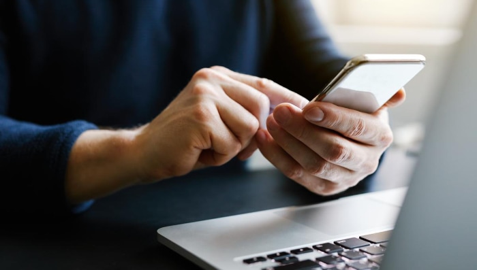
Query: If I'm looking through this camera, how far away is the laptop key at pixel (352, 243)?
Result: 0.498 m
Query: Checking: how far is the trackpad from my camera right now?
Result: 0.568 m
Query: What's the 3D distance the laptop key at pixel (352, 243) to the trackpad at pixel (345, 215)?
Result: 0.071 m
